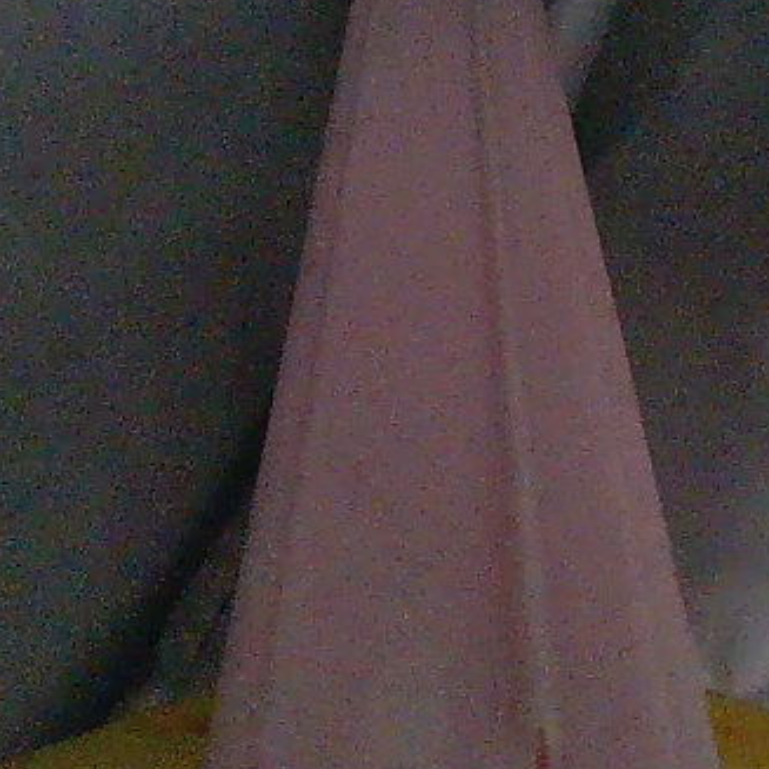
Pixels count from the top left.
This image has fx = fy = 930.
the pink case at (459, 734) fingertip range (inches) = 1.4
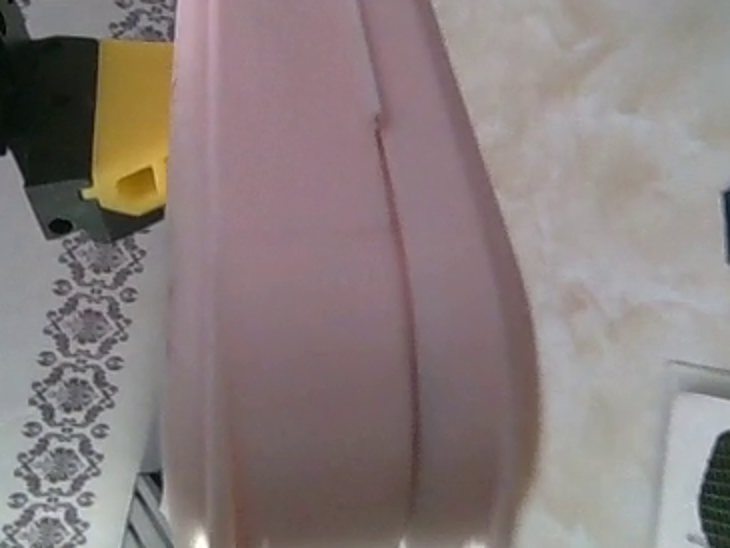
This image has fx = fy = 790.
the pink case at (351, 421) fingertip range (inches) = 1.7
